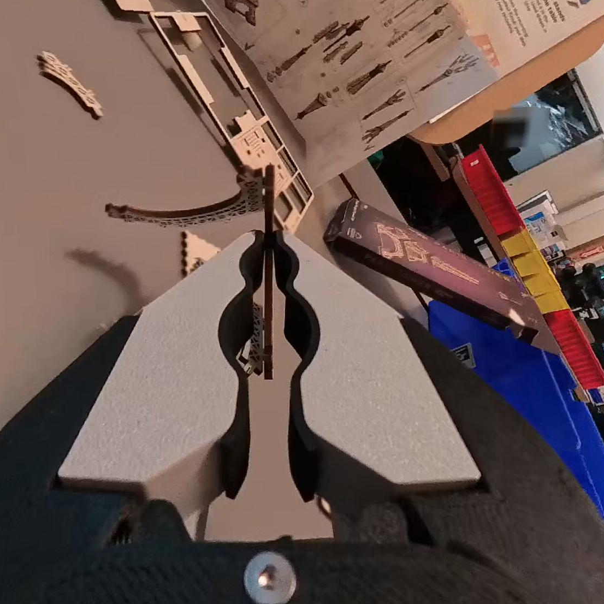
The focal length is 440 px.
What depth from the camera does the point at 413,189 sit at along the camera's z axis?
1.87 meters

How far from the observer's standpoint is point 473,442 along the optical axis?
0.07m

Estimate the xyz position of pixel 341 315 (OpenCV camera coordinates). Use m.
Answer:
(0.008, 0.003, 0.097)

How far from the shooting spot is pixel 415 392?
0.08m

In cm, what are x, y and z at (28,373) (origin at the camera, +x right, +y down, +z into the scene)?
(-8.1, 2.1, 12.7)

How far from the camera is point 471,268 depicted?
42.0 cm

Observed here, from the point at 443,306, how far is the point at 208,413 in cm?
49.9

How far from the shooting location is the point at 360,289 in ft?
0.34

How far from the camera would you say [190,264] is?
0.20m

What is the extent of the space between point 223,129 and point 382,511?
0.863 feet

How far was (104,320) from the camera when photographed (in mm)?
156

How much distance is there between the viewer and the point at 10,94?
157 millimetres

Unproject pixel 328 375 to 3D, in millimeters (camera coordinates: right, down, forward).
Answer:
(5, 13, 82)

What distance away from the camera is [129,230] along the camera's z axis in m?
0.18
